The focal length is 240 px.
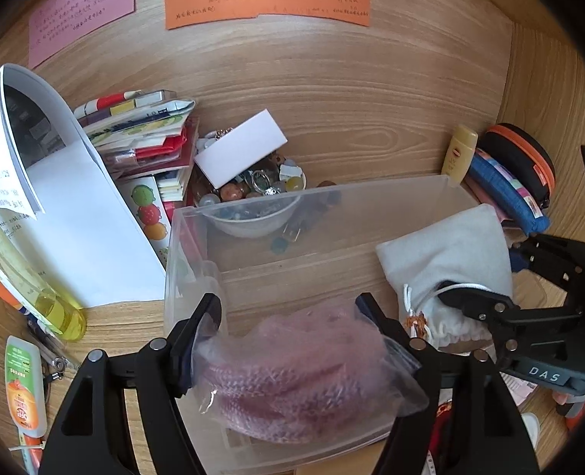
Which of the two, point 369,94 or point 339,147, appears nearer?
point 369,94

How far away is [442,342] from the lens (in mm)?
132

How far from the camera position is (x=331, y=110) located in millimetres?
239

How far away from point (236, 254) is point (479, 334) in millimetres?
219

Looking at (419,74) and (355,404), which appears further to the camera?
(419,74)

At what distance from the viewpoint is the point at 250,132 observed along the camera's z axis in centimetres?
16.9

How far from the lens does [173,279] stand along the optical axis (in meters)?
0.12

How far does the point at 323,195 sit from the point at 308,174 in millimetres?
122

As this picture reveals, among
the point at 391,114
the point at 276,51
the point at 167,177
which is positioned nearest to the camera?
the point at 167,177

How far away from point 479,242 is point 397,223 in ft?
0.31

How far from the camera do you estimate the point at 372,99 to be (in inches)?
9.33

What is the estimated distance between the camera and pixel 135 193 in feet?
0.44

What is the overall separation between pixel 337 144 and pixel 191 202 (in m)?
0.19

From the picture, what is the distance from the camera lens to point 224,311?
18.2 cm

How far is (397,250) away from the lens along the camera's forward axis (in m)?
0.18

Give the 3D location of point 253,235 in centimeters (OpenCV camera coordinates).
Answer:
(-3.4, -0.2, 20.8)

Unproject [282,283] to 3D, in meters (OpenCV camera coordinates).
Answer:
(-0.009, 0.040, 0.203)

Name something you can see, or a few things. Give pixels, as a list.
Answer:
- clear plastic bin [365, 203]
